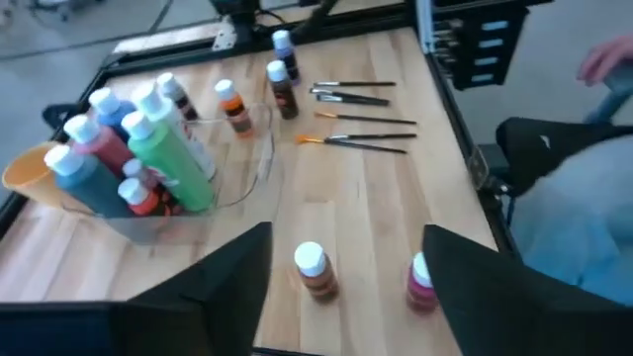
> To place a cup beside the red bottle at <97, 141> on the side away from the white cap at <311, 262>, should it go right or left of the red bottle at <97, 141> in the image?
left
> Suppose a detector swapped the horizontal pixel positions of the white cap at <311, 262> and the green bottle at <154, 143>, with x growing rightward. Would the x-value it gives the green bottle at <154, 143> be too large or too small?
too large
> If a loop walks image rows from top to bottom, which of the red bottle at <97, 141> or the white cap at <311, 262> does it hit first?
the red bottle
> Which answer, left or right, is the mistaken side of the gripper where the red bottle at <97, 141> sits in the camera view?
right
